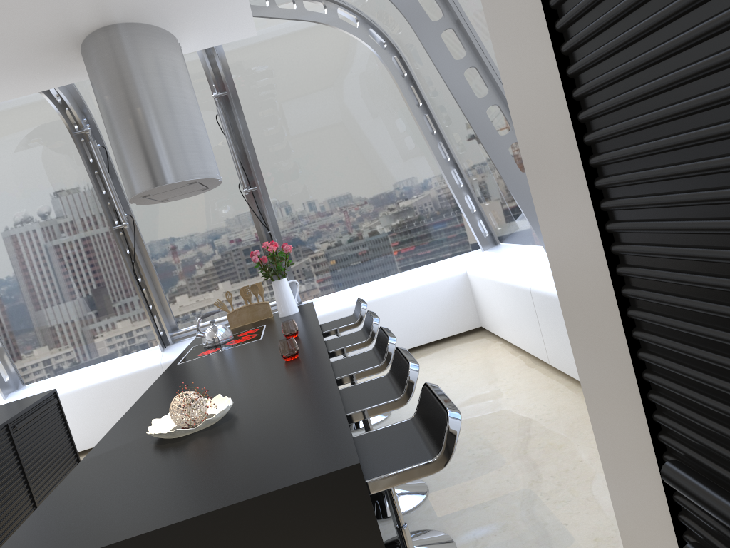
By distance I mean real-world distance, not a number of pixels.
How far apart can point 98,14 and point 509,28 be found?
316 centimetres

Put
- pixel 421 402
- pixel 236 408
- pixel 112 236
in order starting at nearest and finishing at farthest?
pixel 421 402 → pixel 236 408 → pixel 112 236

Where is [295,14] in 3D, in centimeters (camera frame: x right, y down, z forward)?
(-54, -201, 489)

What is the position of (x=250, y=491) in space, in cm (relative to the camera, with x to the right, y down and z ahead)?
(-29, 56, 162)

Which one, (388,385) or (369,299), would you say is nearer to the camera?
(388,385)

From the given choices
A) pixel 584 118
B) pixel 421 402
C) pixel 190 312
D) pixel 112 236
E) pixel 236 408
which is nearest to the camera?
pixel 584 118

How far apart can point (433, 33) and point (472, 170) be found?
198 centimetres

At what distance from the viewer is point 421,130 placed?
5.98 m

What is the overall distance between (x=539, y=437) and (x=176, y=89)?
298cm

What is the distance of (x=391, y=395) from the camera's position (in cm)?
248

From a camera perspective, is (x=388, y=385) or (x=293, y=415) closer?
(x=293, y=415)

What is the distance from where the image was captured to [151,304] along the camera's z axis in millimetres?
6226

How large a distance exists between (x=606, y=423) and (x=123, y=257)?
538 cm

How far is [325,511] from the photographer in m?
1.59

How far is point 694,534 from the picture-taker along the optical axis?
891mm

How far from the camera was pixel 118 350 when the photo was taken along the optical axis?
6.39m

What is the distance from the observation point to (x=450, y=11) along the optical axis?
13.9 ft

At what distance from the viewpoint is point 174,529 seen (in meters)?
1.55

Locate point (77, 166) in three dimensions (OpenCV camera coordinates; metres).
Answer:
(-2.61, -0.97, 5.73)

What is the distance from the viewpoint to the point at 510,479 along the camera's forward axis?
3114 mm

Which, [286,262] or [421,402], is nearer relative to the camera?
[421,402]

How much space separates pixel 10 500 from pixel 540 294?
3.47 meters

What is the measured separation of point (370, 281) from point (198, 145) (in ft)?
9.85
